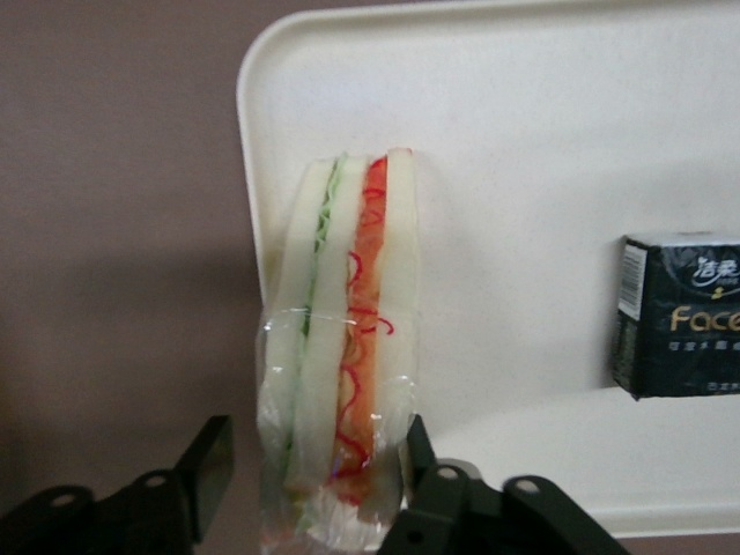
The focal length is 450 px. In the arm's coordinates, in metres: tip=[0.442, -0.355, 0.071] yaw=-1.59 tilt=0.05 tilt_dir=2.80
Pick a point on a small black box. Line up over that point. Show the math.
Small black box: pixel (676, 338)
Where the gripper would land: (339, 426)
Error right in the image: about 0.144 m
Error up in the image: about 0.021 m
Image right, in the arm's axes = (cos(yaw), sin(yaw)) = (cos(-1.59), sin(-1.59)) = (-0.019, -1.000)
Image up, in the arm's axes = (-sin(yaw), cos(yaw)) = (1.000, -0.019)
Move = error right * image right + error up * image up = 0.144 * (-0.019, -1.000) + 0.021 * (1.000, -0.019) = (0.018, -0.144) m
New position = tip + move = (0.442, -0.355) + (0.018, -0.144) = (0.460, -0.499) m
Distance to move = sqrt(0.018^2 + (-0.144)^2) = 0.145 m
Lined up to begin with (within 0.02 m)? 0.145 >= 0.02, so no
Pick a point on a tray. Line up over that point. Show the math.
Tray: pixel (567, 126)
Where the gripper would land: (339, 426)
Error right in the image: about 0.099 m
Error up in the image: about 0.112 m
Image right, in the arm's axes = (cos(yaw), sin(yaw)) = (cos(-1.59), sin(-1.59)) = (-0.019, -1.000)
Image up, in the arm's axes = (-sin(yaw), cos(yaw)) = (1.000, -0.019)
Move = error right * image right + error up * image up = 0.099 * (-0.019, -1.000) + 0.112 * (1.000, -0.019) = (0.110, -0.101) m
New position = tip + move = (0.442, -0.355) + (0.110, -0.101) = (0.552, -0.456) m
Distance to move = sqrt(0.110^2 + (-0.101)^2) = 0.149 m
Lined up to begin with (within 0.02 m)? 0.149 >= 0.02, so no
